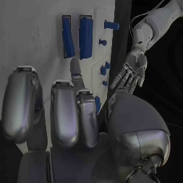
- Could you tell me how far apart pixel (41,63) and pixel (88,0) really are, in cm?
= 14.6
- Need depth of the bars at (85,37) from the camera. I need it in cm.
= 16.2
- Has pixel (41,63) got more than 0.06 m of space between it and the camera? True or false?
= True
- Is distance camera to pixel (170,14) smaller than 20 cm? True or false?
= False
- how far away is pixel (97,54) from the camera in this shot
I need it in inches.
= 10.6
